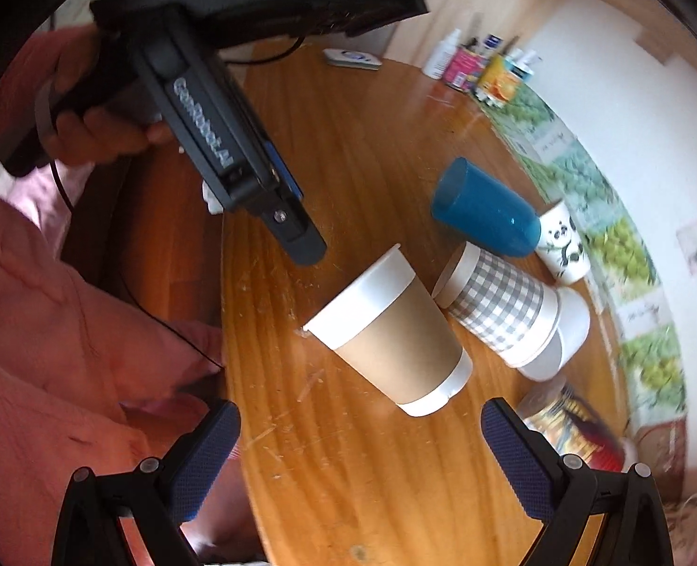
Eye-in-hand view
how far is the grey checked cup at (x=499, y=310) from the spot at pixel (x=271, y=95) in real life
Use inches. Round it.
13 inches.

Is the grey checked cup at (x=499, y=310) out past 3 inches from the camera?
Yes.

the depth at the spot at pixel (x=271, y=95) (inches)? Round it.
12 inches.

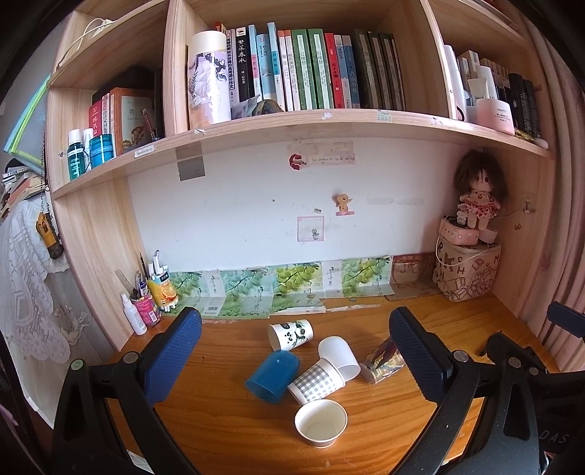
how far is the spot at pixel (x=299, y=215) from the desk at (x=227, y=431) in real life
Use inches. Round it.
21 inches.

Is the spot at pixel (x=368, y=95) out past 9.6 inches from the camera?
Yes.

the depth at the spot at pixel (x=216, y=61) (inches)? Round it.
9 inches.

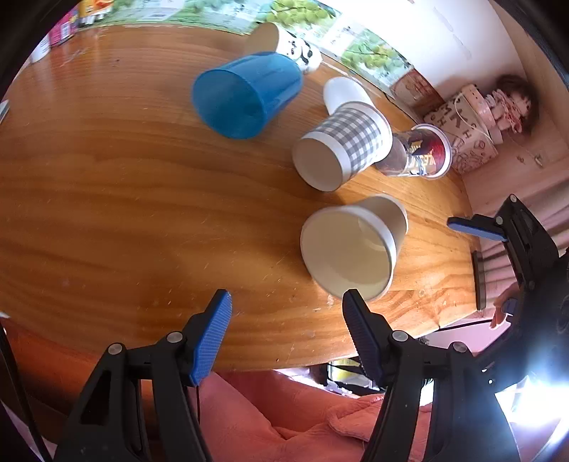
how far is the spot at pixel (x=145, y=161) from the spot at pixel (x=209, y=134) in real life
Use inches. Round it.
2 inches.

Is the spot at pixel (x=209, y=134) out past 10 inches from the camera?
No.

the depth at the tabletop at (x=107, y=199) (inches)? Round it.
5 inches.

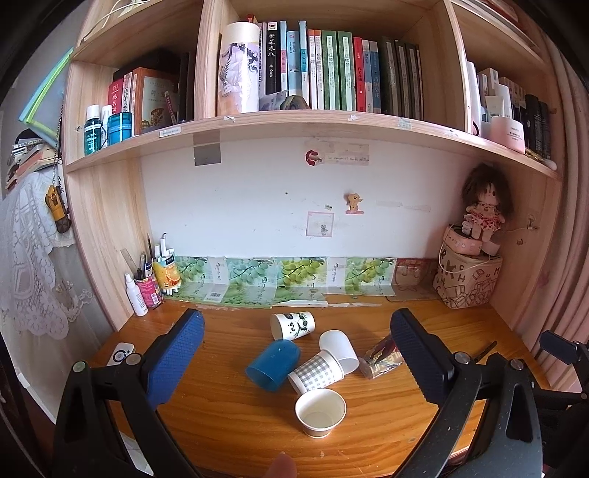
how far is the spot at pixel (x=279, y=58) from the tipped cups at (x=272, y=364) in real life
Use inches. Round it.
22 inches.

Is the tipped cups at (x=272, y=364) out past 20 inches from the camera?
No.

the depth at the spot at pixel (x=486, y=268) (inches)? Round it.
19 inches.

